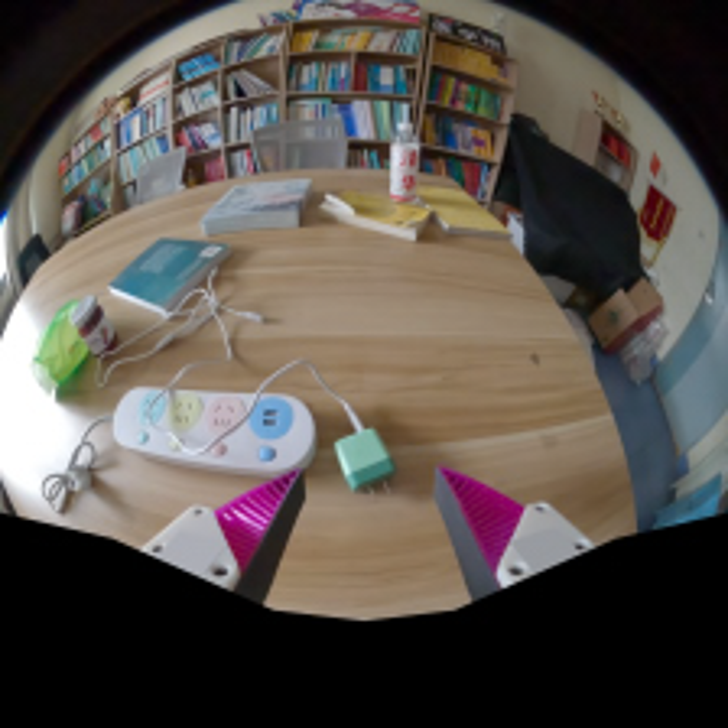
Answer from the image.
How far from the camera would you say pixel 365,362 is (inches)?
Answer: It's about 12.5 in away.
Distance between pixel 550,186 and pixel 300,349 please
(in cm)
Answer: Looks like 187.3 cm.
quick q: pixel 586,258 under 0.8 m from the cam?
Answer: nope
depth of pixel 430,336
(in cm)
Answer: Estimated at 34.8 cm.
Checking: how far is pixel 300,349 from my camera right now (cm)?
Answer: Somewhere near 32.3 cm.
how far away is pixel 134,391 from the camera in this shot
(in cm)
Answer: I'd say 23.7 cm.
